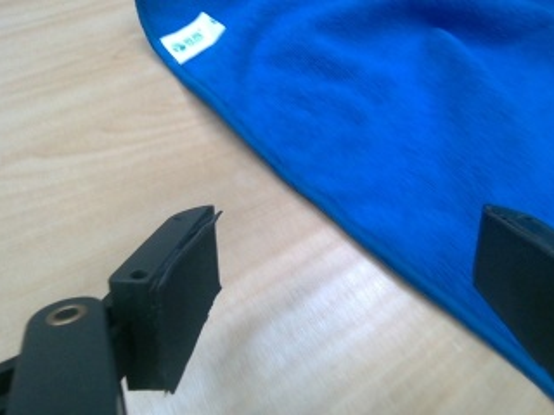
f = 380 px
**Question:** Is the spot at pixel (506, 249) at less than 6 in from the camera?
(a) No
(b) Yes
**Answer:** b

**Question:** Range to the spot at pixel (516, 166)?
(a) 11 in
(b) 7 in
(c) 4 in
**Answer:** b

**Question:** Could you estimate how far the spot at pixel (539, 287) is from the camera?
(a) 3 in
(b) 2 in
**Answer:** a

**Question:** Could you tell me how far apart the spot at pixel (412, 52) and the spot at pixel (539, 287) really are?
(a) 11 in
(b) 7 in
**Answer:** b

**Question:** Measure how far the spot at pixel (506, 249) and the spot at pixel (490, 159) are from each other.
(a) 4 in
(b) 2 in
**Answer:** a

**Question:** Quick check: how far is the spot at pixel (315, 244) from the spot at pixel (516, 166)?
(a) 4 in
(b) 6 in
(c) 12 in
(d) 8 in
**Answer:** a

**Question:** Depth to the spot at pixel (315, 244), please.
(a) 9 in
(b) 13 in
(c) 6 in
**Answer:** c

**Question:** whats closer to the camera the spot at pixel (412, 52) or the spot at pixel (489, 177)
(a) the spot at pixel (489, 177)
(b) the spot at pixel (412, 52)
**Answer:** a

